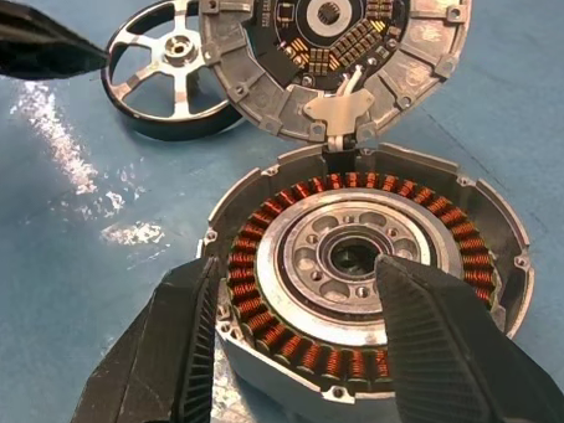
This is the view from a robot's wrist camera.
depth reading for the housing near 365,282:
14.7 centimetres
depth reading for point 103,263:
19.3 centimetres
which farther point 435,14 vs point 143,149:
Point 143,149
